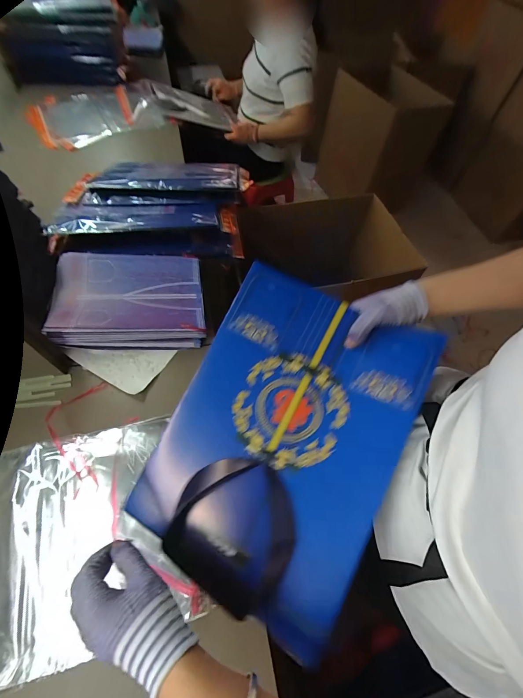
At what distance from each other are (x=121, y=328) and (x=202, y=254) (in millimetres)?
296

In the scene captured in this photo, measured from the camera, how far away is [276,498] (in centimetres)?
36.4

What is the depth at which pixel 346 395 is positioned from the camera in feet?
1.24

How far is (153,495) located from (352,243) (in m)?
1.28

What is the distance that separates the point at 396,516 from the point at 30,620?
0.50 meters

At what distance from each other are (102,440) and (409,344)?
0.52 meters

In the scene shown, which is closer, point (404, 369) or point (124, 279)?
point (404, 369)

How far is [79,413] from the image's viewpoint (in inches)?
21.40

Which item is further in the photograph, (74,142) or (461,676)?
(74,142)

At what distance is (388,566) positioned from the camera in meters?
0.34

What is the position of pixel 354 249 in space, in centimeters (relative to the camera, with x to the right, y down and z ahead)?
(43.2, -46.0, 134.9)

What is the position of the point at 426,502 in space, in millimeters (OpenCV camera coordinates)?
(171, 159, 302)

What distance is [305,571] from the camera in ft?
1.08

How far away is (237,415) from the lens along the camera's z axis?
40.1cm

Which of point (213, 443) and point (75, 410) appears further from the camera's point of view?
point (75, 410)

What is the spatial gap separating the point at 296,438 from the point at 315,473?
47 millimetres

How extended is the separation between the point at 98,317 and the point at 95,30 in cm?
180.8

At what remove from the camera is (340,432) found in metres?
0.37

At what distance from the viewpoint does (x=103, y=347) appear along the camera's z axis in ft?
1.93

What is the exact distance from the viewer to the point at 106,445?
1.668 ft

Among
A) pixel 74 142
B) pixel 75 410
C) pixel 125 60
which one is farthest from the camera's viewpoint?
pixel 125 60

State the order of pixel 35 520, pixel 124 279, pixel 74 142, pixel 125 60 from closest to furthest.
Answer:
pixel 35 520 → pixel 124 279 → pixel 74 142 → pixel 125 60

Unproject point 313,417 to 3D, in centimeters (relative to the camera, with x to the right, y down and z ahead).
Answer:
(6.8, 8.9, 38.2)
